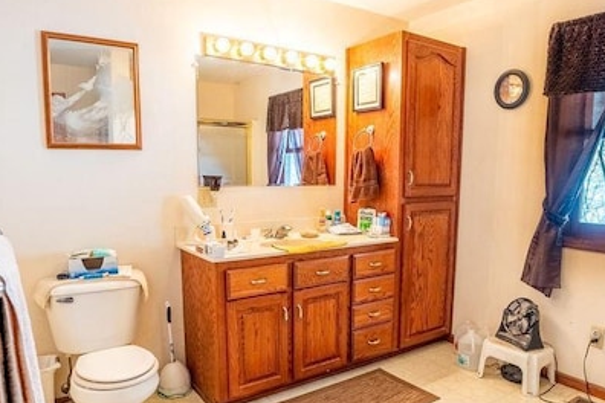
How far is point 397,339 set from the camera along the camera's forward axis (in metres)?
3.09

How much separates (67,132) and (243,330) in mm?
1406

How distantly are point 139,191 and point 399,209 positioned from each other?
1.64 m

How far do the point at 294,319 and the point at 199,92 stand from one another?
1496 millimetres

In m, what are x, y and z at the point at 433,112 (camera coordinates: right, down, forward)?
(0.92, -0.61, 3.15)

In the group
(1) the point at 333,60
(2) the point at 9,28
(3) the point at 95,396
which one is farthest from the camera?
(1) the point at 333,60

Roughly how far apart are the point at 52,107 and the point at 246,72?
115cm

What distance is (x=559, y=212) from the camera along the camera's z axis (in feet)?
8.58

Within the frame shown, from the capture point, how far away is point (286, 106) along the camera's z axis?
321cm

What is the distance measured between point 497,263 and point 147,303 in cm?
232

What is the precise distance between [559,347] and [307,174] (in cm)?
202

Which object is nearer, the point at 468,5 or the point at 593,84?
the point at 593,84

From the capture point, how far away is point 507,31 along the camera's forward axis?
2.98 metres

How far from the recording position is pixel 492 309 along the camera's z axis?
122 inches

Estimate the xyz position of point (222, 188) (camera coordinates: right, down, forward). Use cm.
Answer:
(-51, -8, 295)

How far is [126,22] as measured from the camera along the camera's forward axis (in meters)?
2.61

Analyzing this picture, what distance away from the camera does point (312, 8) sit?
3241 millimetres

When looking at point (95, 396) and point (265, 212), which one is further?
point (265, 212)

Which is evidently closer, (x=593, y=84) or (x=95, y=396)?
(x=95, y=396)

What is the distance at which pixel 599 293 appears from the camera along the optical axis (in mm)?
2536

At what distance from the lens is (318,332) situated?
8.93 feet

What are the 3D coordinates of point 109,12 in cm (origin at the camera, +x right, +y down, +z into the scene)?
(-103, -101, 257)

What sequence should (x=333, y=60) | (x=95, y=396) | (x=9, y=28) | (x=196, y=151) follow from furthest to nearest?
(x=333, y=60), (x=196, y=151), (x=9, y=28), (x=95, y=396)
